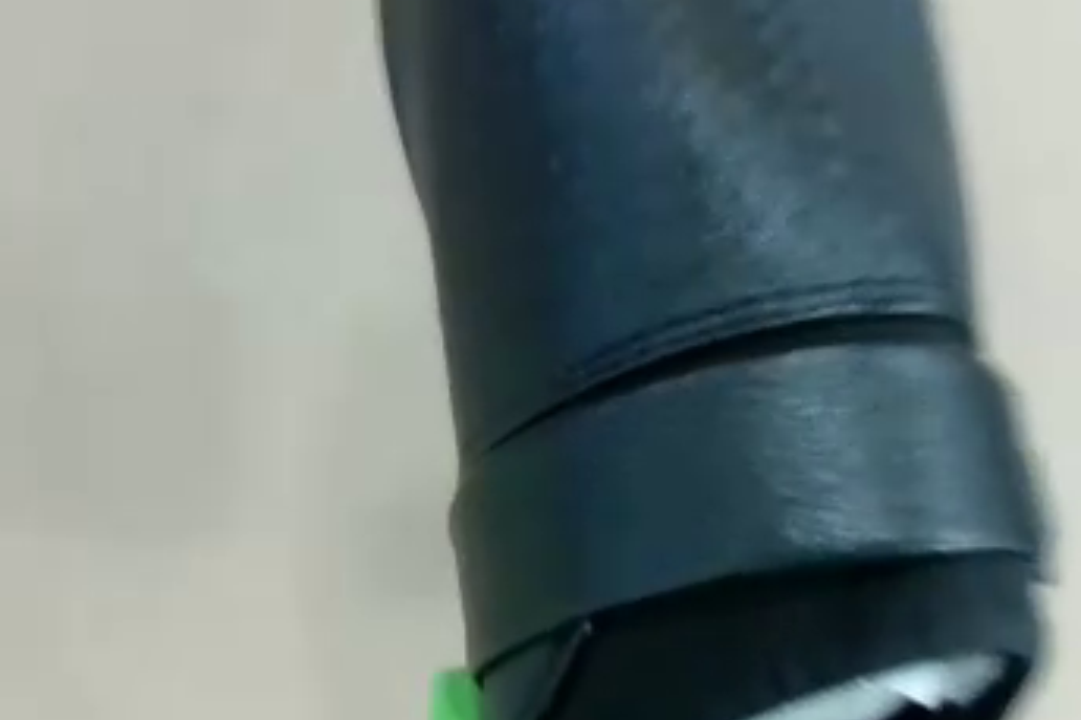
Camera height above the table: 323 millimetres
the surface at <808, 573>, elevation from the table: 228 millimetres
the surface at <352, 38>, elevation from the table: 0 millimetres
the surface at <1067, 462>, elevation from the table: 0 millimetres
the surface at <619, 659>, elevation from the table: 224 millimetres
